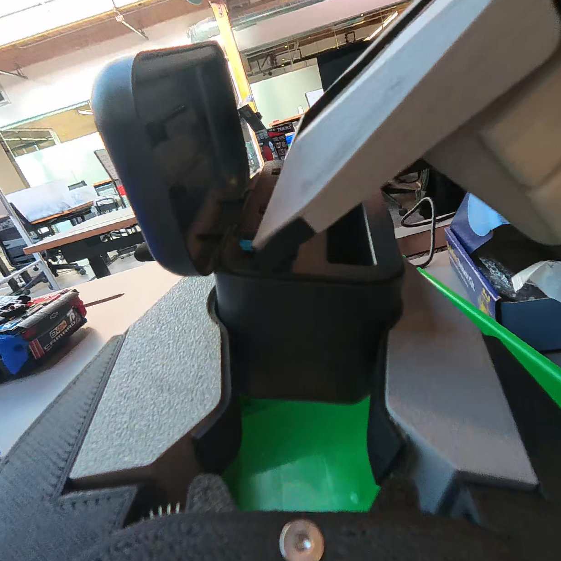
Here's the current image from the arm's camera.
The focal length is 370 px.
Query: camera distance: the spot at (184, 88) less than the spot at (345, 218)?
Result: Yes
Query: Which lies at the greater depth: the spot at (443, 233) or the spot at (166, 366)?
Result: spot at (443, 233)
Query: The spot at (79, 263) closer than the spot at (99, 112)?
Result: No
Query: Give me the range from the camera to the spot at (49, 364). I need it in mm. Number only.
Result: 424
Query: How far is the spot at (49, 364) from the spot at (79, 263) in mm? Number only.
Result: 4742
